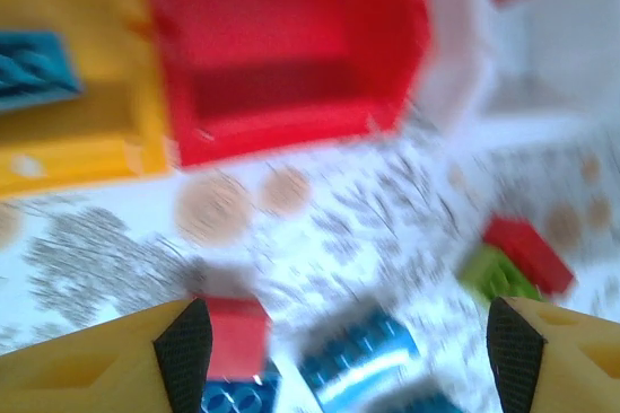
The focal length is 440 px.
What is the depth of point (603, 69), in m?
0.273
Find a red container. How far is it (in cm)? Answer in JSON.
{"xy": [289, 14], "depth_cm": 25.6}
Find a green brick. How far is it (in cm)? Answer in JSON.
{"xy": [490, 277], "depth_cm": 28.6}
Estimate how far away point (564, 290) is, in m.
0.298
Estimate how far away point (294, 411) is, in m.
0.259
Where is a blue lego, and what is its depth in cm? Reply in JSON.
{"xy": [375, 346], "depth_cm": 24.7}
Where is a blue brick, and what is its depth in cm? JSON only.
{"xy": [428, 412], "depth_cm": 27.4}
